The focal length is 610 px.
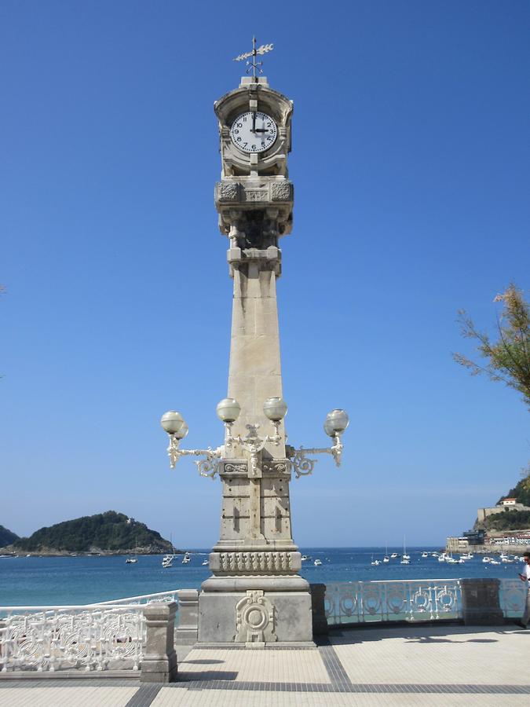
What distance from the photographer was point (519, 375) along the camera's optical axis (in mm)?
10242

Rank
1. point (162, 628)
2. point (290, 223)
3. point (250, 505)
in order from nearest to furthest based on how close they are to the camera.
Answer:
point (162, 628), point (250, 505), point (290, 223)

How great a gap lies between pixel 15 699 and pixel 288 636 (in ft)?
14.5

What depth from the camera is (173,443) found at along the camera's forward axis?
10.2 m

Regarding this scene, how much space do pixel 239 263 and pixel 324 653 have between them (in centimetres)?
696

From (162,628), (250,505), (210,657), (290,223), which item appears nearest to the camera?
(162,628)

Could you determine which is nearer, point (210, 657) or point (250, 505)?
point (210, 657)

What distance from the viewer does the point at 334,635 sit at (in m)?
10.7

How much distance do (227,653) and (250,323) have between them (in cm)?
561

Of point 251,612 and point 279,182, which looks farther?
point 279,182

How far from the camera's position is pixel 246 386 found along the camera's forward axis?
1116 cm

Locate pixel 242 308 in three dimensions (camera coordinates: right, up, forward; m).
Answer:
(-0.44, 0.86, 11.68)

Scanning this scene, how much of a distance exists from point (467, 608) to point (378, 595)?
1779mm

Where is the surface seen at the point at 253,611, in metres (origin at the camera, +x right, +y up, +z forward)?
(-0.19, -4.13, 9.77)

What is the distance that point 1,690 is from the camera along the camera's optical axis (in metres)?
6.98

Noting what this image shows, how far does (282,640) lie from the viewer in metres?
9.64

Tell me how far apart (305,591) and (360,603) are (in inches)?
86.0

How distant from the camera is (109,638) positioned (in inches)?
300

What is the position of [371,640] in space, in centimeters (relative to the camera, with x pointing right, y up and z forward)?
(178, -480, 1020)

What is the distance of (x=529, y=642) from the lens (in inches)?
382

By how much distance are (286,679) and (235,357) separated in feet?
18.3

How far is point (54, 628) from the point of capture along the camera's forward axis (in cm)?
755

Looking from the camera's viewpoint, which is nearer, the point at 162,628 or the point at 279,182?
the point at 162,628
